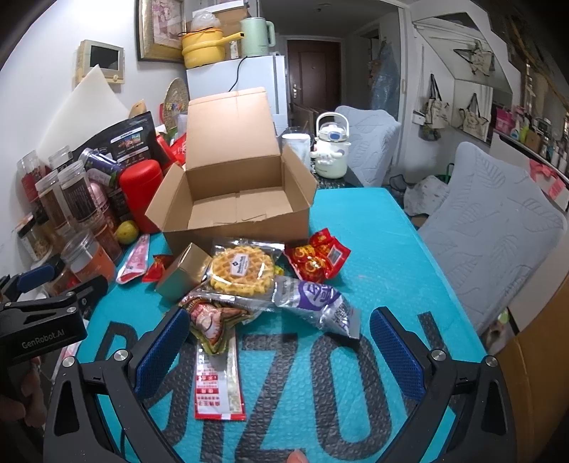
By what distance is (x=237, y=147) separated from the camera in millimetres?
489

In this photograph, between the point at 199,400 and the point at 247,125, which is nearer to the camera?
the point at 199,400

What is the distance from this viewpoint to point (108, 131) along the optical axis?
13.72 inches

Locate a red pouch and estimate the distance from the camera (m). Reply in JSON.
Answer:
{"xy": [317, 258], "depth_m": 0.323}

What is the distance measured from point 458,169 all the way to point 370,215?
1.326 ft

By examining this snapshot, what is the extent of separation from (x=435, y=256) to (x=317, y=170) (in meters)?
0.454

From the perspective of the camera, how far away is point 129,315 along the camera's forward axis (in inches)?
11.16

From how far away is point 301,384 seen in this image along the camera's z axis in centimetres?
21.2

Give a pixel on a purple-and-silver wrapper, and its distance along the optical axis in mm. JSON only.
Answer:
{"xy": [320, 298], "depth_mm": 248}

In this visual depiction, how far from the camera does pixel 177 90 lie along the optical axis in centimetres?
60.9

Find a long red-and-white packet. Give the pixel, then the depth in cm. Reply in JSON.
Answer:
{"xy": [219, 385], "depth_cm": 20.6}

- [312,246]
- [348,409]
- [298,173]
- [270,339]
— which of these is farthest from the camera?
[298,173]

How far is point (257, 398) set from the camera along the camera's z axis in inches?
7.89

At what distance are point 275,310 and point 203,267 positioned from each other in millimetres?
110

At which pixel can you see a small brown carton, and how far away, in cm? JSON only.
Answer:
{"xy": [183, 270], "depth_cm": 24.7}

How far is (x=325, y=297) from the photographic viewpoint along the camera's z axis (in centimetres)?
25.1

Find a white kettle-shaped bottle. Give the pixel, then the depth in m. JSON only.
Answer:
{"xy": [331, 146], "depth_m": 0.551}

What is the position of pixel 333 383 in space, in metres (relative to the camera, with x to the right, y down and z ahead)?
(0.061, 0.161, 0.209)

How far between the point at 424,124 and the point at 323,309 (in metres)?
2.099

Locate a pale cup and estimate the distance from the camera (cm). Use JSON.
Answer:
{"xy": [297, 144], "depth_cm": 55.5}

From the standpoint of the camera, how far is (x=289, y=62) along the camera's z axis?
9.270 ft

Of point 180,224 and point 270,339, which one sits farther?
point 180,224

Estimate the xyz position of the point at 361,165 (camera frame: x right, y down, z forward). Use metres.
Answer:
(0.289, -0.273, 0.704)
